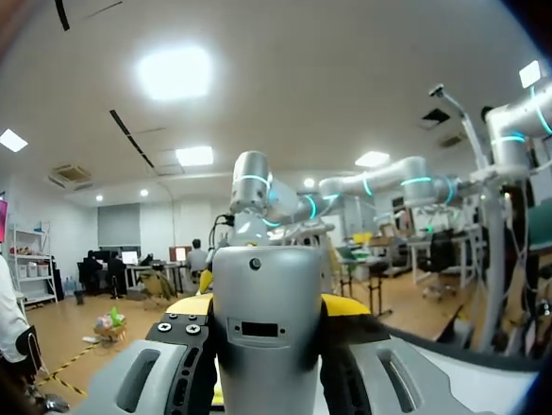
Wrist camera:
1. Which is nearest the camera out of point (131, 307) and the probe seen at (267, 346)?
probe seen at (267, 346)
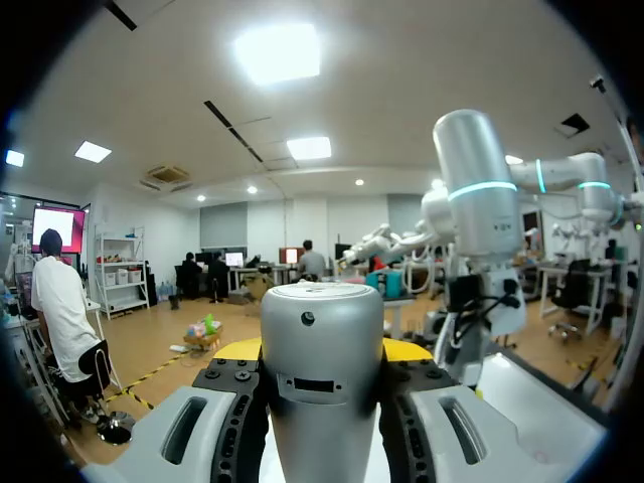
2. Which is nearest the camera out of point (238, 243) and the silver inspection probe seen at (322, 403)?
silver inspection probe seen at (322, 403)
